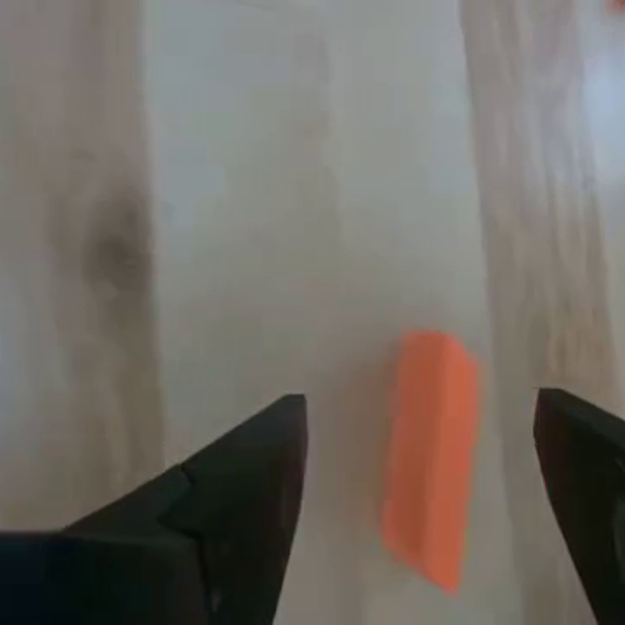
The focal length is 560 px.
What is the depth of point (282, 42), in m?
0.140
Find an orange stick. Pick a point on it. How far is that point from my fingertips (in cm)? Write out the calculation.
Where the fingertips would meet: at (429, 417), depth ≈ 11.0 cm
Orange stick: at (436, 455), depth ≈ 13.8 cm
Ahead = object depth - fingertip depth = 13.8 - 11.0 = 2.8 cm
Right of the fingertips ≈ 0.4 cm
Down from the fingertips ≈ 1.4 cm
Straight-line distance = √(ahead² + right² + down²) = √(2.8² + 0.4² + 1.4²) = 3.2 cm
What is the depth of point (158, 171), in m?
0.125
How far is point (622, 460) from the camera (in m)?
0.076
